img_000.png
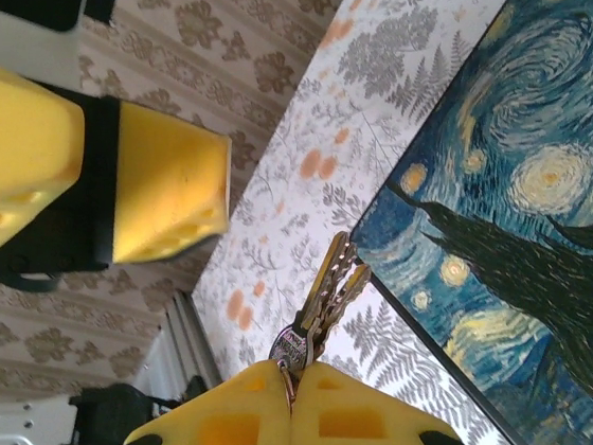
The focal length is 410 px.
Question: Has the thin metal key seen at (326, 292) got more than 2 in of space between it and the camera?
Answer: yes

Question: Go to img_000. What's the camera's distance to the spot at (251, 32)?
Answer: 25.3 in

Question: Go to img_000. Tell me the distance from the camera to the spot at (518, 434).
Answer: 5.7 in

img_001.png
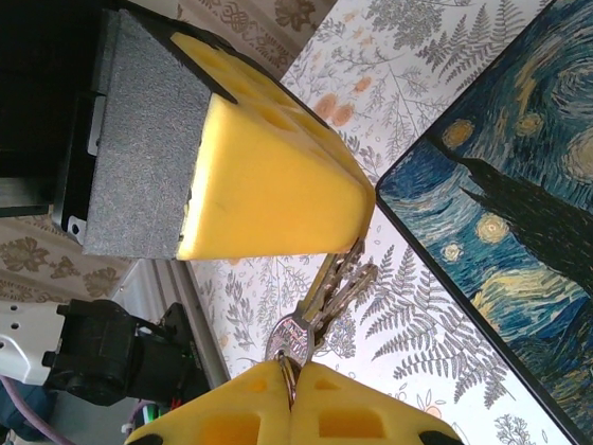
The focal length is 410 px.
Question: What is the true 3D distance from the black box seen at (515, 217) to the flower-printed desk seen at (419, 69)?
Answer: 10.2 in

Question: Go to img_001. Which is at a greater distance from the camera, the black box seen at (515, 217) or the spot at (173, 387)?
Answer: the spot at (173, 387)

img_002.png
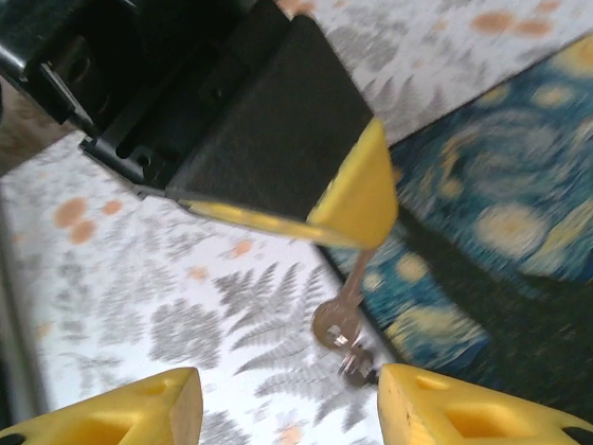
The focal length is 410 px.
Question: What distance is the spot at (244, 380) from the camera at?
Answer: 11.4 in

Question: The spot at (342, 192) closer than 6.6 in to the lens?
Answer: yes

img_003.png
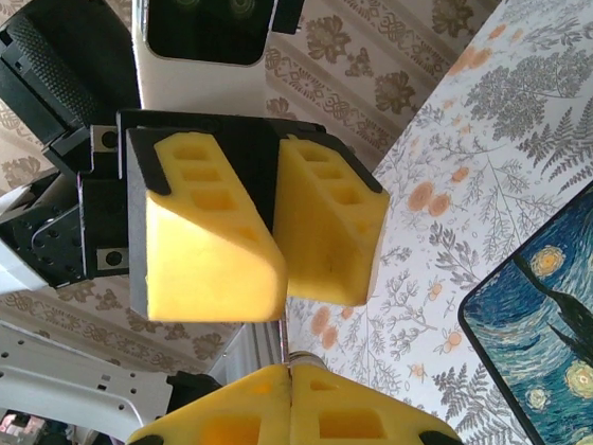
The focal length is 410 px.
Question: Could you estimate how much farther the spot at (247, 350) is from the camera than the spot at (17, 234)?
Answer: 17.7 in

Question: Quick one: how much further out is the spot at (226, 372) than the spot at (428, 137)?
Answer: 6.5 in

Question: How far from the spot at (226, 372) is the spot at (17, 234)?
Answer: 21.3 in

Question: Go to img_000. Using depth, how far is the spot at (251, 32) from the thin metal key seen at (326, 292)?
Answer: 24.6 in

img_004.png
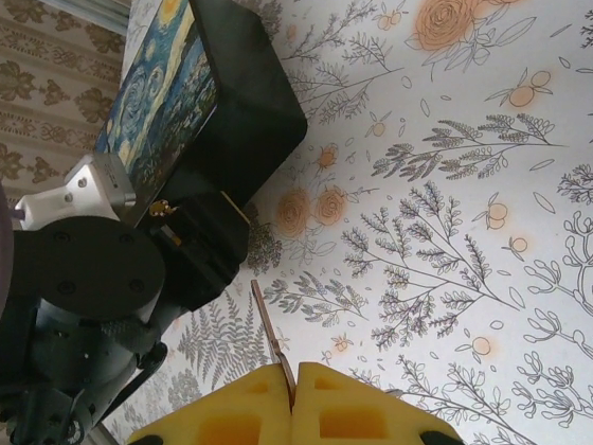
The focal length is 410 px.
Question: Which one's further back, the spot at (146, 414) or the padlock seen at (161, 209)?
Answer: the spot at (146, 414)

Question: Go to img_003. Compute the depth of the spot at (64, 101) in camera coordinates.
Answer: 7.5 in

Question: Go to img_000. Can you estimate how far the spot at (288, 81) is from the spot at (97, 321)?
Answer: 20.3 in

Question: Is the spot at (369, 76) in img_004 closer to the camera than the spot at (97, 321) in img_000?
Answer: yes

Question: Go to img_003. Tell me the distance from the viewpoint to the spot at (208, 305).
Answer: 3.8 in

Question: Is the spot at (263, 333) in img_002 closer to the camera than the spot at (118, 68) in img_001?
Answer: no

